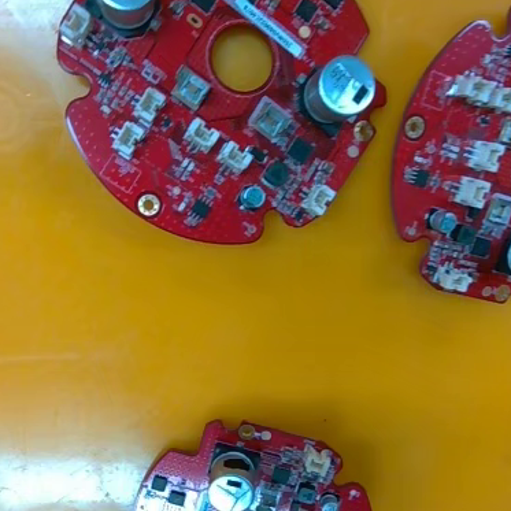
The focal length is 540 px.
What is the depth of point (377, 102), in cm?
16.4
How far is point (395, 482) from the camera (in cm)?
21.4
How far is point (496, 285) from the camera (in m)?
0.184
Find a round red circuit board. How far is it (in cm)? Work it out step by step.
Pixel: (481, 104)
Endpoints: (484, 22), (484, 299)
Apparent span = 299 - 22 = 277 px
Physical span ~ 8.6 cm
Distance from the camera = focal length * physical span / apparent span = 540 * 8.6 / 277 = 16.8 cm
